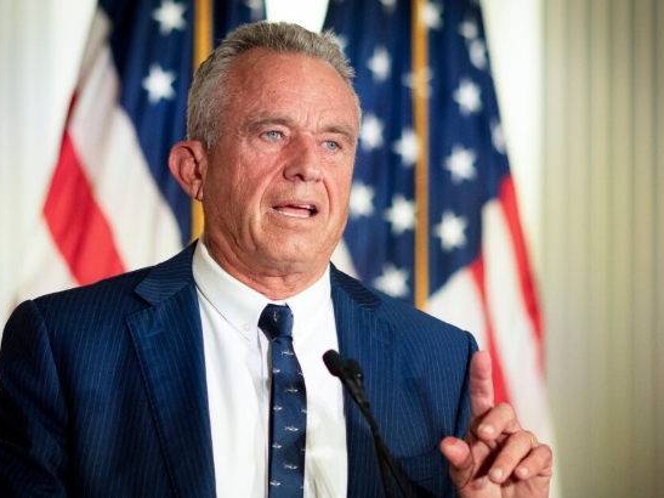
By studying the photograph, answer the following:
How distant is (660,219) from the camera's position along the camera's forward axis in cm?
365

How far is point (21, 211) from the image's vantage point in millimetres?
3054

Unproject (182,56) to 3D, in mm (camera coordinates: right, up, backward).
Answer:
(-580, 747, -3229)

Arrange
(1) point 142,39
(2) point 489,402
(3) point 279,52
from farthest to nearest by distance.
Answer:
(1) point 142,39
(3) point 279,52
(2) point 489,402

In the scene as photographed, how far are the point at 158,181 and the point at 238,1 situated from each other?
786 millimetres

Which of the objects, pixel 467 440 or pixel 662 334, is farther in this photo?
pixel 662 334

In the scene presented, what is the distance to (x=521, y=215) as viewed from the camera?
138 inches

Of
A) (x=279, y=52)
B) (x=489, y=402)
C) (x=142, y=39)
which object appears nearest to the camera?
(x=489, y=402)

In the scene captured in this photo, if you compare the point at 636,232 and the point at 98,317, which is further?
the point at 636,232

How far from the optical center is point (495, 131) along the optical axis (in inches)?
136

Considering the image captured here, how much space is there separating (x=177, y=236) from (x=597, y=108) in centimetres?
189

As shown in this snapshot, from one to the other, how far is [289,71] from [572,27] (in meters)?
2.27

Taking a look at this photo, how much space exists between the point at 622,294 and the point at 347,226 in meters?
1.26

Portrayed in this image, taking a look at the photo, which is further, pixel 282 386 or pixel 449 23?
pixel 449 23

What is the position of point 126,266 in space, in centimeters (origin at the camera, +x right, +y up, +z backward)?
(-77, -7, -311)

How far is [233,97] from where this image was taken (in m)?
1.79

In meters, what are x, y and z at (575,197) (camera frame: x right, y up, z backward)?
(1.05, 0.22, -3.58)

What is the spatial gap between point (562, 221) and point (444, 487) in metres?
2.11

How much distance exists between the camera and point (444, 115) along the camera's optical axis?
11.2ft

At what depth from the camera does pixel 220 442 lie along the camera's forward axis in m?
1.59

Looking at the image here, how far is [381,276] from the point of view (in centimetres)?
333

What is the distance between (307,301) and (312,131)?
361 millimetres

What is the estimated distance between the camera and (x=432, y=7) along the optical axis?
3.48 m
